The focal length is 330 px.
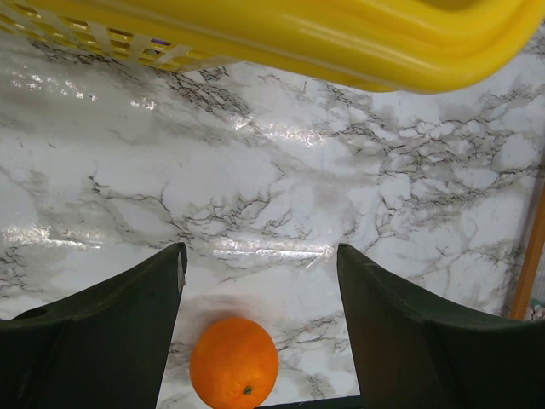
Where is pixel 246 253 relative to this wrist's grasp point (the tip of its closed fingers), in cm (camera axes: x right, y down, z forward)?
(-2.0, 2.3, 16.4)

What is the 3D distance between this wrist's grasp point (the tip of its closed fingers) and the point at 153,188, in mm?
156

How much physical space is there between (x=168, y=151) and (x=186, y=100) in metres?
0.04

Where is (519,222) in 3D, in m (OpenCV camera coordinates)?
(0.337, 0.020, 0.454)

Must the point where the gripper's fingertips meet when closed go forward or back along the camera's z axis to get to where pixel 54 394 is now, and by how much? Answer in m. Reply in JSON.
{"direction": "back", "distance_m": 0.084}

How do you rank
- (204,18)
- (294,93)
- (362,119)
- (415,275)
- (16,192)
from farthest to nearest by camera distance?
(415,275) > (362,119) > (294,93) > (16,192) > (204,18)

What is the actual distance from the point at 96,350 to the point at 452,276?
17.54 inches

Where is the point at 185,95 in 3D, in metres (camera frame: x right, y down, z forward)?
(-0.071, -0.089, 0.264)

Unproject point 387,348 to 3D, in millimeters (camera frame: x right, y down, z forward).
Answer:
(29, 36, 86)

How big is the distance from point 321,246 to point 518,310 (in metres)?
0.33

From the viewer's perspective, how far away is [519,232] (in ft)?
1.50

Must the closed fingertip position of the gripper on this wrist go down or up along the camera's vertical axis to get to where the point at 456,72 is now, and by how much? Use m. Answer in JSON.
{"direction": "up", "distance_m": 0.041}

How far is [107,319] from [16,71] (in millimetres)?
228

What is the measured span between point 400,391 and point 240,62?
26.2 cm

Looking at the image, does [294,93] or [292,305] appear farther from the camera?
[292,305]

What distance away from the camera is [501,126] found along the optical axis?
15.82 inches

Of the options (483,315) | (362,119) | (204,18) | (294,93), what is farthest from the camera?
(362,119)

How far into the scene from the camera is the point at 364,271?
0.350 ft

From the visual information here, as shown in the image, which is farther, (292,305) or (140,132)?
(292,305)

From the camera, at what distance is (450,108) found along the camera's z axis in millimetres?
366

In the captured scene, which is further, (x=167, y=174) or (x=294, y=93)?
(x=294, y=93)

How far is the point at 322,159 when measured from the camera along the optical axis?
0.32 metres

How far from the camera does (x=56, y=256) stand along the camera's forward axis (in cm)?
25.4

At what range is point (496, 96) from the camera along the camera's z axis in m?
0.39

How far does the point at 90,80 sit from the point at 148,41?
13.8cm

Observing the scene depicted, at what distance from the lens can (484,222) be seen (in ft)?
1.40

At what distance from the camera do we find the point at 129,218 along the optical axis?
0.27m
